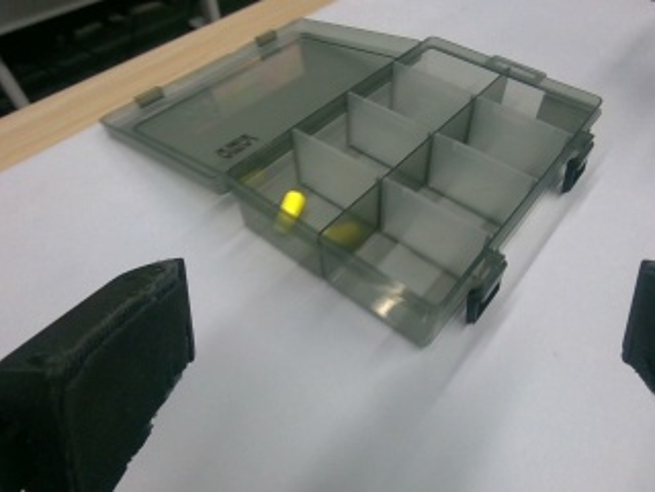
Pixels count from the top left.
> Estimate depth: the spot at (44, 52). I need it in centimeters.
~173.1 centimeters
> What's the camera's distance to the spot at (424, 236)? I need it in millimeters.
~230 millimeters
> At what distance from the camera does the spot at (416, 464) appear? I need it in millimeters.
~181 millimeters
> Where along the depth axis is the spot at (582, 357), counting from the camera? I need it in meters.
~0.204 meters
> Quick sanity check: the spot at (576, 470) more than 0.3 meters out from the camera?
nope
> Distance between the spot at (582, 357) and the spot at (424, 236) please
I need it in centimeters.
~9.7 centimeters
